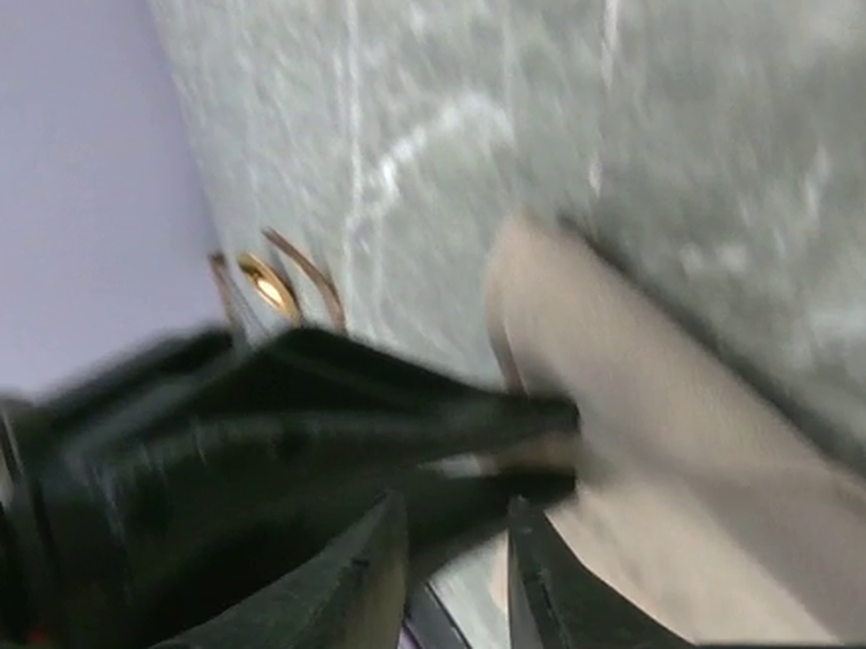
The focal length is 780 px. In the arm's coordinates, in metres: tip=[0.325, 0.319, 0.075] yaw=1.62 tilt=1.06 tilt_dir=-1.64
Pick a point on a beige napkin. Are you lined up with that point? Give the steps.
Beige napkin: at (709, 512)
Going straight down, the gripper lands at: (650, 428)
Offset right in the picture ≈ 0.022 m
Offset up in the picture ≈ -0.005 m
Picture right, in the arm's axes = (cos(yaw), sin(yaw)) = (cos(1.62), sin(1.62)) = (-0.049, 0.999)
Picture up, in the arm's axes = (-sin(yaw), cos(yaw)) = (-0.999, -0.049)
Move = offset right · picture right + offset up · picture up = 0.022 · (-0.049, 0.999) + (-0.005) · (-0.999, -0.049) = (0.004, 0.022) m
New position = tip + move = (0.325, 0.319) + (0.004, 0.022) = (0.329, 0.341) m
Distance to move = √(0.004² + 0.022²) = 0.022 m
Lined up (within 0.02 m)? 0.022 ≥ 0.02, so no
